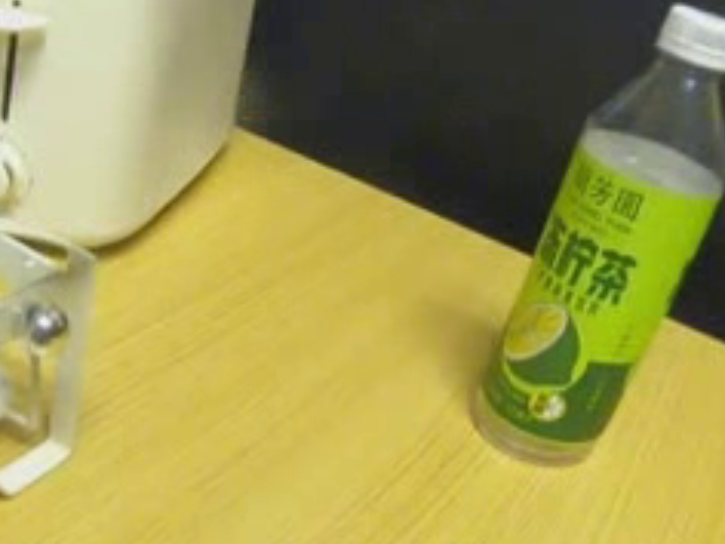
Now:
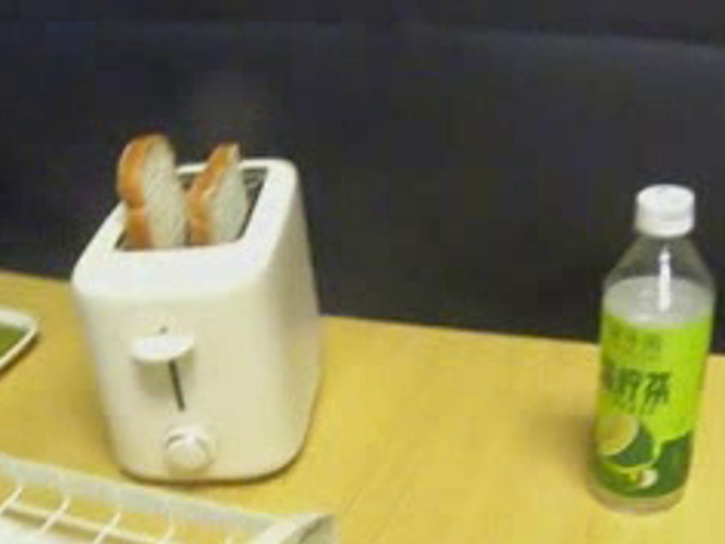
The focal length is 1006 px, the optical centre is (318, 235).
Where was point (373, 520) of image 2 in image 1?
[181, 344]
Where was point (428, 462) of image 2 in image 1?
[272, 313]
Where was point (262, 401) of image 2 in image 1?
[107, 149]
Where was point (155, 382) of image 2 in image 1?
out of view
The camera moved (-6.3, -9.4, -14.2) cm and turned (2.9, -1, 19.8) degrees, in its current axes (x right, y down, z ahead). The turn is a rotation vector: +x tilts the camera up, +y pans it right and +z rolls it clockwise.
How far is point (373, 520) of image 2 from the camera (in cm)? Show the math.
Same point in image 1: (181, 344)
Lens distortion: too large to triangulate
Estimated depth: about 56.4 cm
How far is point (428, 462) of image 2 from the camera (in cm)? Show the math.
Same point in image 1: (272, 313)
Lens distortion: too large to triangulate
Estimated depth: about 61.4 cm
